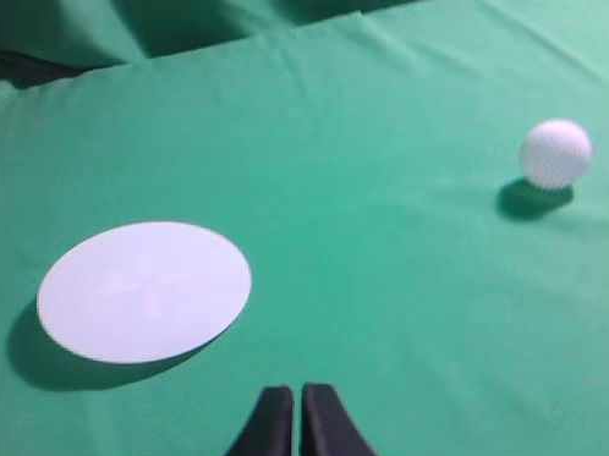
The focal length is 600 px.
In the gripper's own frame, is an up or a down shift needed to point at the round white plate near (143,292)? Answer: Down.
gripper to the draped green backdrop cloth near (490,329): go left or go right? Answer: Right.
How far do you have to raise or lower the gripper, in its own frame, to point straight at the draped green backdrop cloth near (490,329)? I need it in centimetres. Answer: 6.1cm down.
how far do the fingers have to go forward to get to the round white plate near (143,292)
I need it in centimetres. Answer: 21.7cm.
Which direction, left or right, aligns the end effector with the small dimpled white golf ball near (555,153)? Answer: Right.
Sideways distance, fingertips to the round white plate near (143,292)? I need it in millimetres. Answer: 87mm to the left.
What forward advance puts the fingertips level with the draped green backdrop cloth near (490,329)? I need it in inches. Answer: 6.6in.
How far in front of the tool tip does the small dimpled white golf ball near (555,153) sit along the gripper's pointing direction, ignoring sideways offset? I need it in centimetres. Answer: 25.9cm.
